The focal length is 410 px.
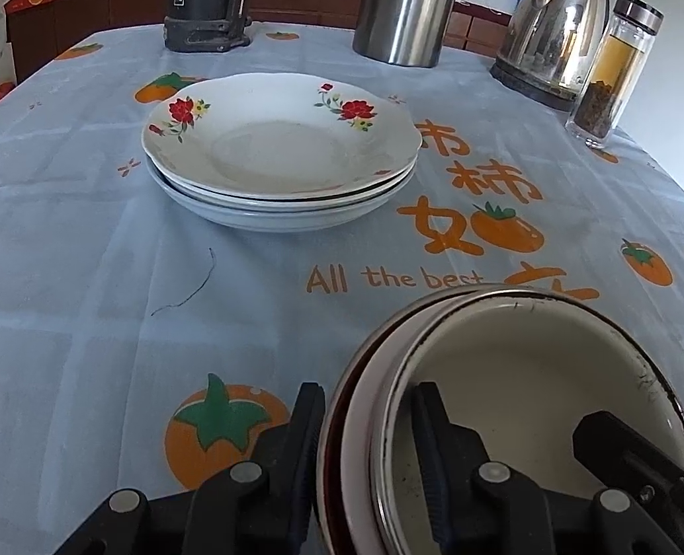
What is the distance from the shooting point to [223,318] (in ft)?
0.608

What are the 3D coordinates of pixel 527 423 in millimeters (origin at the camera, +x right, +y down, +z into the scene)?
(63, 50, 123)

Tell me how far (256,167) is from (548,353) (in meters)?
0.202

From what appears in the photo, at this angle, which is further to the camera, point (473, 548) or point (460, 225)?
point (460, 225)

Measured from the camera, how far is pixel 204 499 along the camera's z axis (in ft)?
0.222

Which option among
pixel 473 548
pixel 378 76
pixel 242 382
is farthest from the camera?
pixel 378 76

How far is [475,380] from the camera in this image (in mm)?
120

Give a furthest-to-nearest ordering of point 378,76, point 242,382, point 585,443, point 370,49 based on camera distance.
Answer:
1. point 370,49
2. point 378,76
3. point 242,382
4. point 585,443

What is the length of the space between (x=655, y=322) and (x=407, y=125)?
0.745 ft

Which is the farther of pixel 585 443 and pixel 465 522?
pixel 585 443

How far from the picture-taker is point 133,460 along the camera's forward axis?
13.3 centimetres

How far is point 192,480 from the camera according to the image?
0.132 meters

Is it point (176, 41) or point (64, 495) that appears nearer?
point (64, 495)

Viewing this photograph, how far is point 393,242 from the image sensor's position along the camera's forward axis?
239 mm

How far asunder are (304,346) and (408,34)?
48.0cm

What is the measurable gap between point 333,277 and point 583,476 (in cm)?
15.2

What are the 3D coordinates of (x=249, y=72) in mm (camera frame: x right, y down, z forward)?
(-109, -236, 417)

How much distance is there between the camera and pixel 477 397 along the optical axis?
121mm

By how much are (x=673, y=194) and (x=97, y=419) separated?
2.119 feet

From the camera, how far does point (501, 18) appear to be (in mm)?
1887

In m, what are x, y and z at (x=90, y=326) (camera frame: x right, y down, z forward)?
(-0.122, 0.023, 0.169)

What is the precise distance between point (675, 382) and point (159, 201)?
35.3 cm

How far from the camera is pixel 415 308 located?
0.109 m
